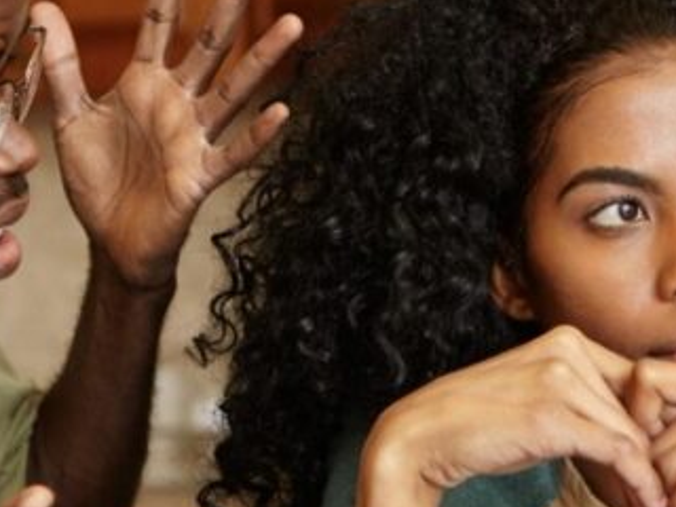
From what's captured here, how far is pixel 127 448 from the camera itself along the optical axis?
1.99m

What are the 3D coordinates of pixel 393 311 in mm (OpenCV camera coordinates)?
(31, 32, 1719)

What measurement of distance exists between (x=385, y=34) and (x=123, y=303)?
11.2 inches

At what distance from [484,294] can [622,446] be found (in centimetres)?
22

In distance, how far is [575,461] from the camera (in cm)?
176

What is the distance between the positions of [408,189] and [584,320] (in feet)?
0.47

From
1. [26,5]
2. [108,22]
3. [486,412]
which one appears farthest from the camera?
[108,22]

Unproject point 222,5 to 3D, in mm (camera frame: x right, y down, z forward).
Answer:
(-70, -152, 1893)

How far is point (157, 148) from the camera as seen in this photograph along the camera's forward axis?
1.91m

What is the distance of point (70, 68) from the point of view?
195 cm

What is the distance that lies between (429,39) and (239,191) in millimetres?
1991

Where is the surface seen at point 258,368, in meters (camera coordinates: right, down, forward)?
(-0.05, 0.07, 1.80)

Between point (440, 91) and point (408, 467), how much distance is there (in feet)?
0.80

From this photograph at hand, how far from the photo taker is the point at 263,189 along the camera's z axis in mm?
1841

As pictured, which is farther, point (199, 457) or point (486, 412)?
point (199, 457)

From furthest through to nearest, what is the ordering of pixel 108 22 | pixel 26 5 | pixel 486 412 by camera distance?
pixel 108 22 → pixel 26 5 → pixel 486 412

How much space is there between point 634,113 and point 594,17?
3.0 inches

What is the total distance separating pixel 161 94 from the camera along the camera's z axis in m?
1.94

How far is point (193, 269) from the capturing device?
396cm

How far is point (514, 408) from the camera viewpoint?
154 centimetres

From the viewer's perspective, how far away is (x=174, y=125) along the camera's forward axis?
6.26ft

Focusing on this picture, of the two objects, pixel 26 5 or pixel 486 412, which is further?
pixel 26 5
